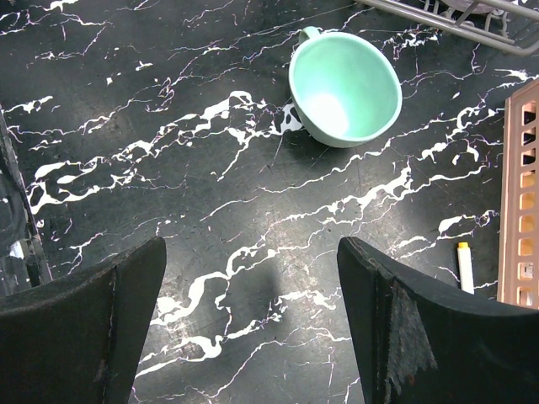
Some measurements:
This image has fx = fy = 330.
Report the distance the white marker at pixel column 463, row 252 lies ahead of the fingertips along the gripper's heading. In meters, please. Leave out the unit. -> 0.069
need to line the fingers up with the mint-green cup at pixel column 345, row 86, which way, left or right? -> right
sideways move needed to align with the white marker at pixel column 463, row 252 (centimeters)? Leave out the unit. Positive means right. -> 18.2
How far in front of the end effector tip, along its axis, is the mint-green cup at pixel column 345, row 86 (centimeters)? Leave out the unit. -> 18.9
